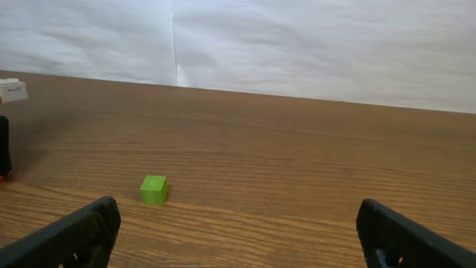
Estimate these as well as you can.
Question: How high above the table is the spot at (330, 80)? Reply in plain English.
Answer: It's 5.0 cm up.

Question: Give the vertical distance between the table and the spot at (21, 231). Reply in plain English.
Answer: It's 0.0 cm up.

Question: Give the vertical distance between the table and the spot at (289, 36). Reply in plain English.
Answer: It's 14.7 cm up.

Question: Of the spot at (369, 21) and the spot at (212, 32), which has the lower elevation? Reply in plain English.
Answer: It's the spot at (212, 32).

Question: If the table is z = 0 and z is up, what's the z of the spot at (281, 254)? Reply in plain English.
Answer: Its height is 0.0 cm.

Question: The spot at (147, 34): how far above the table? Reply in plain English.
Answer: Its height is 12.9 cm.

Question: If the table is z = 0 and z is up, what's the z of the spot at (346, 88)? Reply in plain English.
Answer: It's 3.5 cm up.

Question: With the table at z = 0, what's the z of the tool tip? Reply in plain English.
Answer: The tips are 16.9 cm up.

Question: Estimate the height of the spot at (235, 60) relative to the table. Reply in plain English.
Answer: Its height is 8.2 cm.

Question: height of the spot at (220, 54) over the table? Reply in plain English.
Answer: Its height is 9.3 cm.

